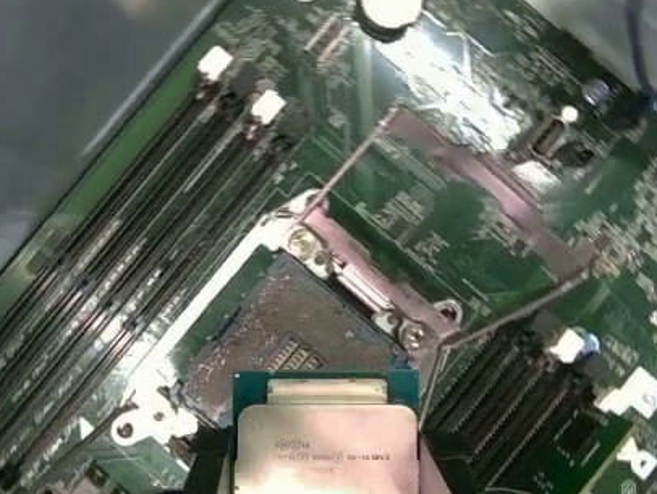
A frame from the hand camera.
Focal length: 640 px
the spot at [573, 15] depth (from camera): 228 millimeters
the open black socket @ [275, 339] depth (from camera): 205 millimeters
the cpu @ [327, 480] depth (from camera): 154 millimeters
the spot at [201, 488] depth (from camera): 123 millimeters
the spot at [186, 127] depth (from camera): 200 millimeters
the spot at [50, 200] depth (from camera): 197 millimeters
